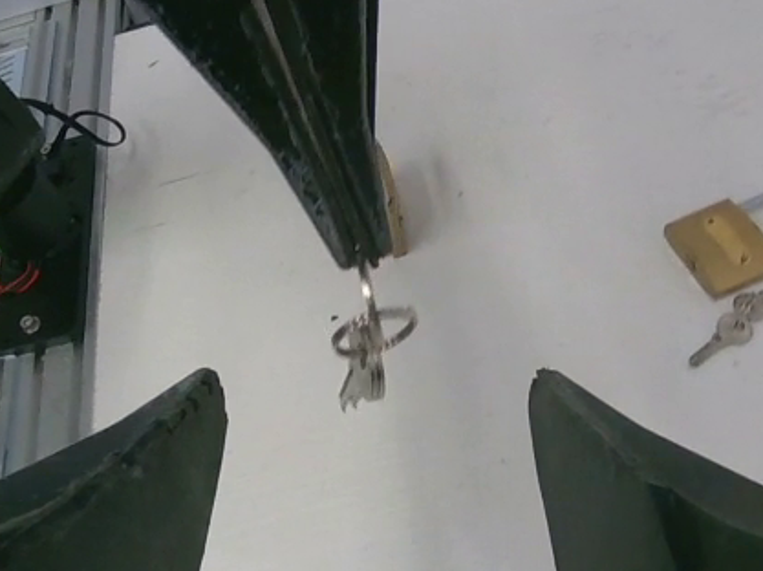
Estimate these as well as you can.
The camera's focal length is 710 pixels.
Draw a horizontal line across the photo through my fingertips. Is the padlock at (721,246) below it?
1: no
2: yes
1: no
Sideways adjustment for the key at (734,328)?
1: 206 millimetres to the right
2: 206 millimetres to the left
1: 206 millimetres to the right
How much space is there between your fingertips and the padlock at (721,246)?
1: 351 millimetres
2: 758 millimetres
1: 351 millimetres
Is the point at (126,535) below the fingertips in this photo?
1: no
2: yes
2: yes
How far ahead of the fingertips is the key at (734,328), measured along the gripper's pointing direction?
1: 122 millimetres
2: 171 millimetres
2: 171 millimetres
